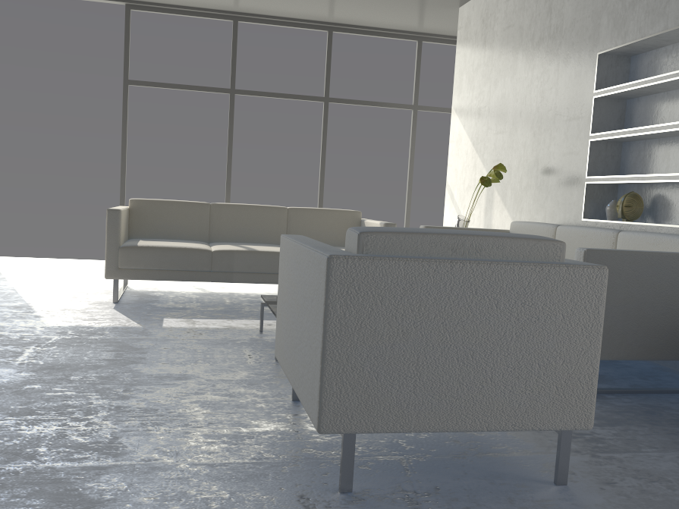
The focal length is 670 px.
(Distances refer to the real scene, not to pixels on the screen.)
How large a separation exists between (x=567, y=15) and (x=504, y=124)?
0.97m

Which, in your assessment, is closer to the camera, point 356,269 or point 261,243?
point 356,269

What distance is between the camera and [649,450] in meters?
2.12

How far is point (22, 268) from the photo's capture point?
18.5 ft

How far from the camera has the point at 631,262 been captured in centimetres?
268

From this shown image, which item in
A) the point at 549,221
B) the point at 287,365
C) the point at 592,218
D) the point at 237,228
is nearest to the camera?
the point at 287,365

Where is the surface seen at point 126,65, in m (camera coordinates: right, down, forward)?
(-2.06, -1.82, 6.45)

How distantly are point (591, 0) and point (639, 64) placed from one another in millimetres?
498

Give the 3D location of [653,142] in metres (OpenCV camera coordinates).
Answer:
(1.76, -0.62, 3.84)

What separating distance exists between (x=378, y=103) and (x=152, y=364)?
16.0 ft

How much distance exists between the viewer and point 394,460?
1.90 metres

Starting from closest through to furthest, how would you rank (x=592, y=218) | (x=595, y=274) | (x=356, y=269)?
(x=356, y=269)
(x=595, y=274)
(x=592, y=218)

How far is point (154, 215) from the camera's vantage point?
475 centimetres

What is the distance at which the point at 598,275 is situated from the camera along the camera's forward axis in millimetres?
1750

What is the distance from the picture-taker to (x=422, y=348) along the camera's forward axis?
166cm

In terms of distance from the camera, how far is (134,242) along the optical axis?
14.2 ft

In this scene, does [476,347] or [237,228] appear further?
[237,228]

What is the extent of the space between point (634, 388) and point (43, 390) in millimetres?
2318

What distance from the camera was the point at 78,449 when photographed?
1826mm

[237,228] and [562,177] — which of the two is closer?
[562,177]

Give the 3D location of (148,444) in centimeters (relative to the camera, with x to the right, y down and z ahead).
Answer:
(-55, 54, 190)

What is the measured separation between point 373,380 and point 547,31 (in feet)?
12.1

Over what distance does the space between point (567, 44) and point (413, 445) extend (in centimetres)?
324
